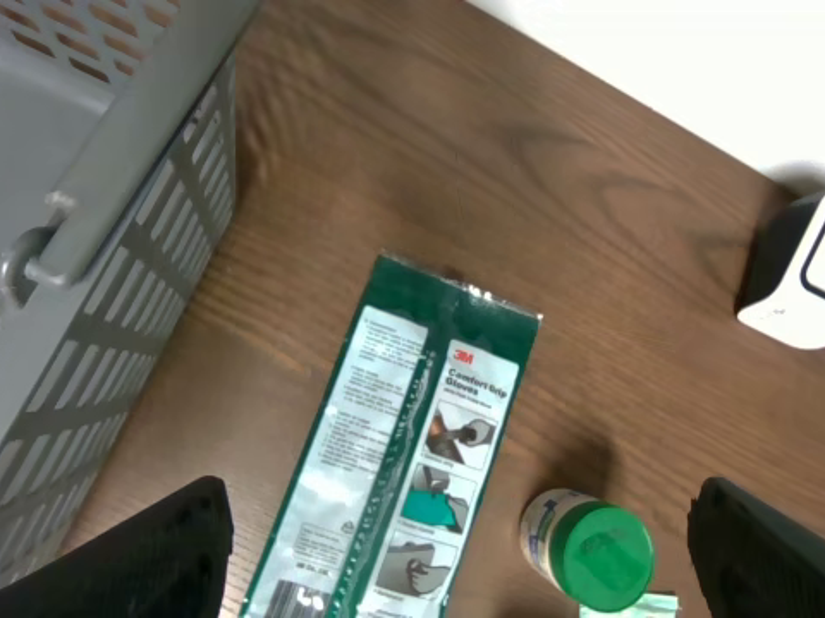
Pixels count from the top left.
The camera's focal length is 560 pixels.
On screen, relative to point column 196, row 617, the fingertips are higher.
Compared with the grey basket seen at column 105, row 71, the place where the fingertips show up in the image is lower.
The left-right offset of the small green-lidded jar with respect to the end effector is 82 mm to the right.
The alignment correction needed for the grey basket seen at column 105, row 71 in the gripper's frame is 230 mm to the left and 54 mm up.
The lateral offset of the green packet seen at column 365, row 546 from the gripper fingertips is 65 mm to the left.
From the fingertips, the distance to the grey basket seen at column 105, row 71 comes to 397 mm.
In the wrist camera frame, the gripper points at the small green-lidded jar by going down.
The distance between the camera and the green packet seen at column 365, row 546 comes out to 387 mm.
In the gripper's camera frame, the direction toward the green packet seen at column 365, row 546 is down.
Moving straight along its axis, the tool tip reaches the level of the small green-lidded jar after 184 mm.
